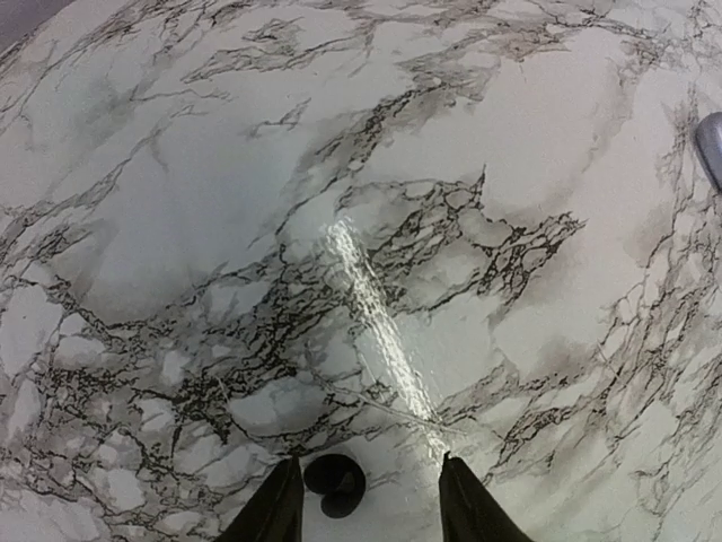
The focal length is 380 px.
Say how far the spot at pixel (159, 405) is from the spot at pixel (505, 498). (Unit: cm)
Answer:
15.7 centimetres
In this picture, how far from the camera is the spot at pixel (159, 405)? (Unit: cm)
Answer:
14.2 centimetres
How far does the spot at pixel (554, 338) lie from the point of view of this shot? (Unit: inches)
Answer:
6.1 inches
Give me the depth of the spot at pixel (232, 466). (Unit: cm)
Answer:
13.9 centimetres
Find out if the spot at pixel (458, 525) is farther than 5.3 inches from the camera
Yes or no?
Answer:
no
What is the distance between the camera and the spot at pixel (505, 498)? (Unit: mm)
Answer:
143 millimetres
